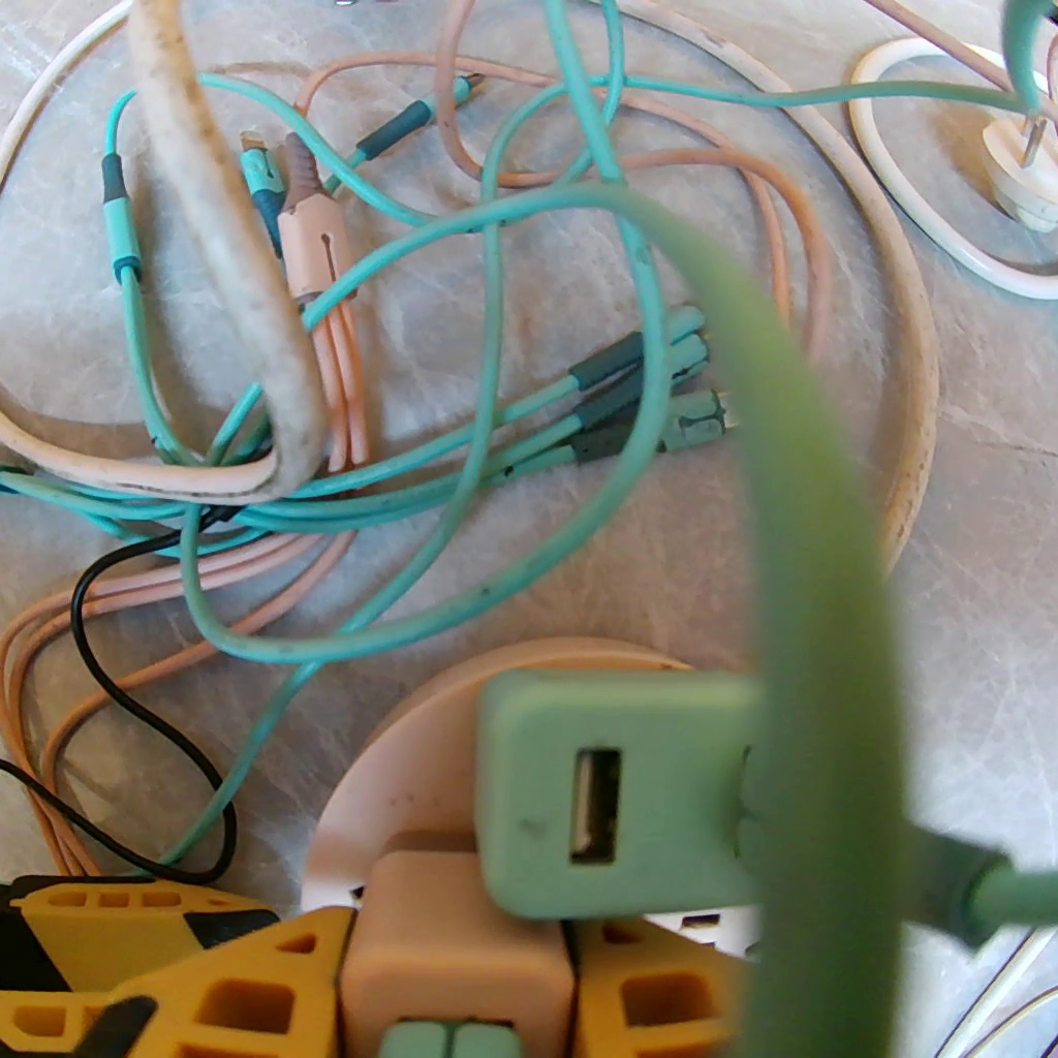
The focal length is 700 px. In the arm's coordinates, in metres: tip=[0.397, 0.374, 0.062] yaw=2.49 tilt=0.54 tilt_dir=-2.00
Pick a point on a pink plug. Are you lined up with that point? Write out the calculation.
Pink plug: at (456, 993)
Where the gripper would land: (448, 912)
Offset right in the picture ≈ 0.004 m
Offset up in the picture ≈ 0.003 m
Picture right, in the arm's axes = (cos(yaw), sin(yaw)) = (cos(2.49), sin(2.49)) = (-0.795, 0.606)
Picture up, in the arm's axes = (-sin(yaw), cos(yaw)) = (-0.606, -0.795)
Move = offset right × picture right + offset up × picture up = 0.004 × (-0.795, 0.606) + 0.003 × (-0.606, -0.795) = (-0.005, 0.000) m
New position = tip + move = (0.397, 0.374) + (-0.005, 0.000) = (0.392, 0.374) m
Distance to move = √((-0.005)² + 0.000²) = 0.005 m
Lined up (within 0.02 m)? 0.005 < 0.02, so yes
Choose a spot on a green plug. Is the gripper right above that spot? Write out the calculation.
Green plug: at (627, 786)
Where the gripper would land: (448, 912)
Offset right in the picture ≈ 0.021 m
Offset up in the picture ≈ 0.026 m
Picture right, in the arm's axes = (cos(yaw), sin(yaw)) = (cos(2.49), sin(2.49)) = (-0.795, 0.606)
Picture up, in the arm's axes = (-sin(yaw), cos(yaw)) = (-0.606, -0.795)
Move = offset right × picture right + offset up × picture up = 0.021 × (-0.795, 0.606) + 0.026 × (-0.606, -0.795) = (-0.032, -0.008) m
New position = tip + move = (0.397, 0.374) + (-0.032, -0.008) = (0.365, 0.366) m
Distance to move = √((-0.032)² + (-0.008)²) = 0.033 m
Lined up (within 0.02 m)? 0.033 ≥ 0.02, so no
